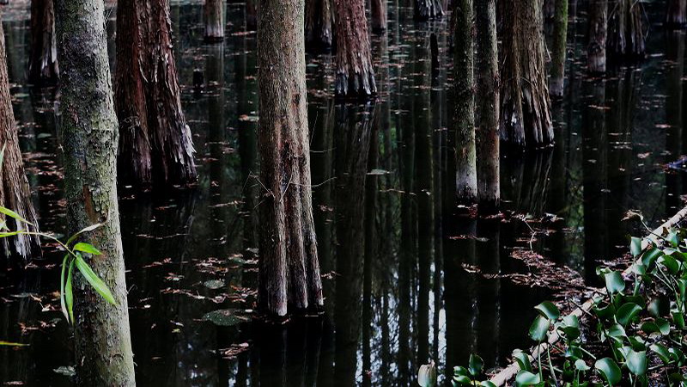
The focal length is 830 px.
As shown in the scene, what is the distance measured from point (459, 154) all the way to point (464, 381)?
4.80m

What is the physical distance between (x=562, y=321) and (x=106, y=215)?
8.85ft

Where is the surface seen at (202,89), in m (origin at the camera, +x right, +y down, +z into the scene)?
(-2.88, -2.11, 17.03)

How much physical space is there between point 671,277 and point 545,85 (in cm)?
656

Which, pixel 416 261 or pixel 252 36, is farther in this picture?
pixel 252 36

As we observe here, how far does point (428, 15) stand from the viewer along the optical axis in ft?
95.1

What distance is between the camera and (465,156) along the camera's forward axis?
8.91 metres

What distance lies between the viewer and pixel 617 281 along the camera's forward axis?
5.09m

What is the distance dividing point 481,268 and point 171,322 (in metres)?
2.93

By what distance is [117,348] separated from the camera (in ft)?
12.5

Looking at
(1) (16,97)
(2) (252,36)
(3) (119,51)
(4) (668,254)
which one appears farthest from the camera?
(2) (252,36)

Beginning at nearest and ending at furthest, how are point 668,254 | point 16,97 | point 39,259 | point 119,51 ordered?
point 668,254 < point 39,259 < point 119,51 < point 16,97

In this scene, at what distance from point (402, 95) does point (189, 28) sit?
1266 cm

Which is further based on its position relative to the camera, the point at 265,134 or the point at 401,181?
the point at 401,181

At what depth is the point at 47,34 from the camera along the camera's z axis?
16.5 m

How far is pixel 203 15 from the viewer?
30281 millimetres

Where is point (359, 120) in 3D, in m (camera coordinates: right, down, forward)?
(0.27, -1.24, 14.27)

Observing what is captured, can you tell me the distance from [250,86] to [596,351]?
12908 mm

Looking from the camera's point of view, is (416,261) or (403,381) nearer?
(403,381)

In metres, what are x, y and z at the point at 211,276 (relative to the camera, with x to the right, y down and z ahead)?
(-1.21, 0.76, 7.63)

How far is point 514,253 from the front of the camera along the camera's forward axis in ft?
26.8

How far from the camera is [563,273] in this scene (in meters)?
7.64

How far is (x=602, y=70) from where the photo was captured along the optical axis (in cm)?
1739
